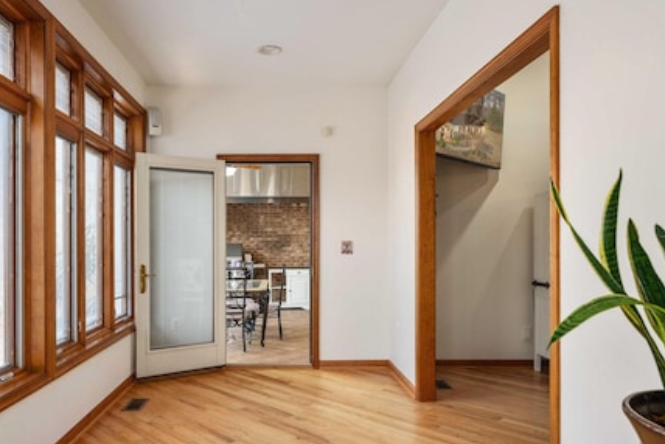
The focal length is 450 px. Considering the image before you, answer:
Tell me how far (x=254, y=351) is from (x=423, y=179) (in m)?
2.77

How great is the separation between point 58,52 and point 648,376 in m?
3.20

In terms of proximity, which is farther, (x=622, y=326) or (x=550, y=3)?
(x=550, y=3)

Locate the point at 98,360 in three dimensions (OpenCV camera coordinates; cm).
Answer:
(-165, 98, 297)

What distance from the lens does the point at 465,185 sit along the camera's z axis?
4647mm

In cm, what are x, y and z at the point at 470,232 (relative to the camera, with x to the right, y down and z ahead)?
(132, 11, 462)

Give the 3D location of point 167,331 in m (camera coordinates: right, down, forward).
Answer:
(-1.54, 1.02, 4.01)

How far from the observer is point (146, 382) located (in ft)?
12.2

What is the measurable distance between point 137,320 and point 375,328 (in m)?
2.22

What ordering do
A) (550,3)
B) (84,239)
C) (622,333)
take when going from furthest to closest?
1. (84,239)
2. (550,3)
3. (622,333)

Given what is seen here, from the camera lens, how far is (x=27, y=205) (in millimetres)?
2259

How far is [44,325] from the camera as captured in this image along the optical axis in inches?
87.7

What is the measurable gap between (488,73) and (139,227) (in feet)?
9.63

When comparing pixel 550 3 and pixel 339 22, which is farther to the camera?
pixel 339 22

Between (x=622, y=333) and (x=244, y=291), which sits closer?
(x=622, y=333)

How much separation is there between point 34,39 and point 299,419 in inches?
110

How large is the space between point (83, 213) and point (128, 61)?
149cm

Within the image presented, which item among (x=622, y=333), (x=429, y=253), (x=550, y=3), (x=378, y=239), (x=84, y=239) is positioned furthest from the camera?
(x=378, y=239)

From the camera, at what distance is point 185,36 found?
3.28 m

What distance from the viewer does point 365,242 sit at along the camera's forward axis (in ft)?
14.7

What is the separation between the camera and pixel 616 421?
1.50m

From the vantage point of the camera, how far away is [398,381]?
3.93m

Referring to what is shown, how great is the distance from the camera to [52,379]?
2.28 metres
